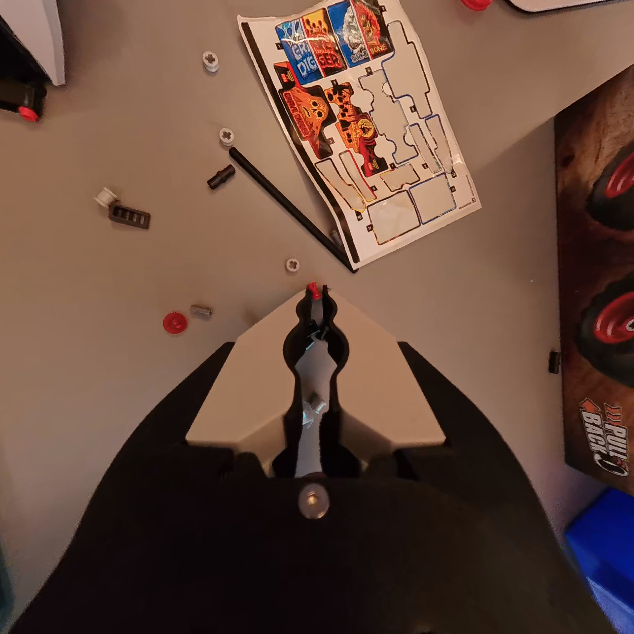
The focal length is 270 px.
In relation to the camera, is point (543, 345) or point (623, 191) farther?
point (543, 345)

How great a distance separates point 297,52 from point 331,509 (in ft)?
0.699

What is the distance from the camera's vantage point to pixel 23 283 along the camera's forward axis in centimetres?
12.5

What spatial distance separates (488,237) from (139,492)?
222 mm

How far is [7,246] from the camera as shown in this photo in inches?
4.84

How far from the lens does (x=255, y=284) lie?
15.0cm

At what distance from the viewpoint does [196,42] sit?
5.49 inches

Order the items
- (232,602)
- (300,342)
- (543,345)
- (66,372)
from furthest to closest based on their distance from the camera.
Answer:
1. (543,345)
2. (66,372)
3. (300,342)
4. (232,602)

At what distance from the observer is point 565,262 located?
19.3 centimetres

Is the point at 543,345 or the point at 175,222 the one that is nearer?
the point at 175,222

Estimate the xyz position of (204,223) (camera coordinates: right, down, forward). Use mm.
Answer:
(-60, -50, 143)

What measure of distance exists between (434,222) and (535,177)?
0.093m

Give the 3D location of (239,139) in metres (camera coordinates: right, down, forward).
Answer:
(-0.042, -0.097, 0.146)

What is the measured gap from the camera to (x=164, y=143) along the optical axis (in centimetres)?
13.7

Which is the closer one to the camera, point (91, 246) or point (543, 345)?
point (91, 246)

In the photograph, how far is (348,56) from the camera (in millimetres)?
158

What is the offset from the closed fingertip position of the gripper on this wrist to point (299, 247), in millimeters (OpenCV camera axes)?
(-10, -26, 3)

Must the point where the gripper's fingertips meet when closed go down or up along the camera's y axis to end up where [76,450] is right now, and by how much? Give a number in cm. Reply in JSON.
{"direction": "down", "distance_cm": 8.1}

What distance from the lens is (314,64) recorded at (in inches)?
6.07

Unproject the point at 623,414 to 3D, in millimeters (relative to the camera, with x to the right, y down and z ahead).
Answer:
(194, 62, 168)

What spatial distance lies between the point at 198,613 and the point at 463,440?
60 millimetres

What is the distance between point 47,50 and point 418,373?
0.197 metres

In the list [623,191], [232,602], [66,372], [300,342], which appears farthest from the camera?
[623,191]

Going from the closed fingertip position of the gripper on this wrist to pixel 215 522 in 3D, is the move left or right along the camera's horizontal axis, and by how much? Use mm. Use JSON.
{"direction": "left", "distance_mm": 18}

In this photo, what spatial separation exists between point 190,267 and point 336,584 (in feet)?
0.461

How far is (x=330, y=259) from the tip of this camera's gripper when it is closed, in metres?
0.022

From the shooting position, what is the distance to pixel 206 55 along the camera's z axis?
137 mm
